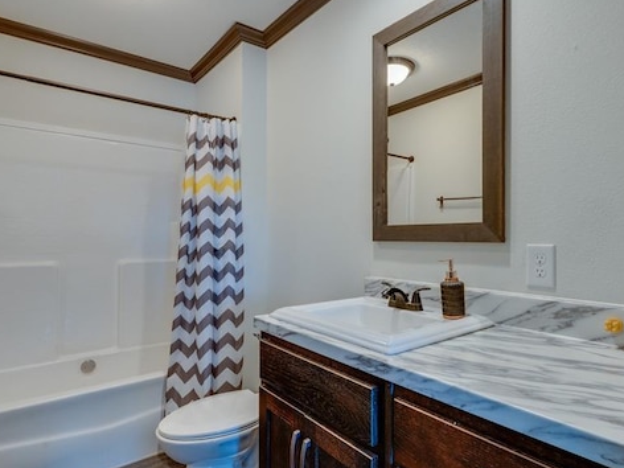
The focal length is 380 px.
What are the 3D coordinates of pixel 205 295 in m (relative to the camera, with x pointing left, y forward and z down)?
(0.57, 2.10, 0.33)

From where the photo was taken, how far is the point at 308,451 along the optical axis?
41.5 inches

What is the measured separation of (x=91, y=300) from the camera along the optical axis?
2578mm

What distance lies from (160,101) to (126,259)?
3.79 ft

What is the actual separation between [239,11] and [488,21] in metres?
1.42

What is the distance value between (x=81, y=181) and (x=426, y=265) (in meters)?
2.31

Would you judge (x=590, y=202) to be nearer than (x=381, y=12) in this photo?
Yes

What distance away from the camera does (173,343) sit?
7.10 ft

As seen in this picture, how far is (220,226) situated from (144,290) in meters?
0.98

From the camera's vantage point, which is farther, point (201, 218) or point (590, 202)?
point (201, 218)

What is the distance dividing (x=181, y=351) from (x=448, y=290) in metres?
1.59

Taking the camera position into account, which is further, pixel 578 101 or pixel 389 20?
pixel 389 20

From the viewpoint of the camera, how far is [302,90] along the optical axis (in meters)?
1.99

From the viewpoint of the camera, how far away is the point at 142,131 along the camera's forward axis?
9.15ft

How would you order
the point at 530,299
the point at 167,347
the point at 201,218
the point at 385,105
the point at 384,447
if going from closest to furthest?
1. the point at 384,447
2. the point at 530,299
3. the point at 385,105
4. the point at 201,218
5. the point at 167,347

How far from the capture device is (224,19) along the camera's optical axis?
2.16 metres

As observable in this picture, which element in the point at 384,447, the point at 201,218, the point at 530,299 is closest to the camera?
the point at 384,447

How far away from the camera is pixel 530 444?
570 millimetres

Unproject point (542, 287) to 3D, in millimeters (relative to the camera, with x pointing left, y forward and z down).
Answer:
(-660, 1025, 153)

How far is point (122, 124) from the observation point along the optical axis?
2.71m

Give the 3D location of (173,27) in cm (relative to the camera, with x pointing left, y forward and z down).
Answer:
(80, 228, -121)

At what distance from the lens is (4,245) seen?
235 centimetres

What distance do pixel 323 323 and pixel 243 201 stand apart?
1.33 m
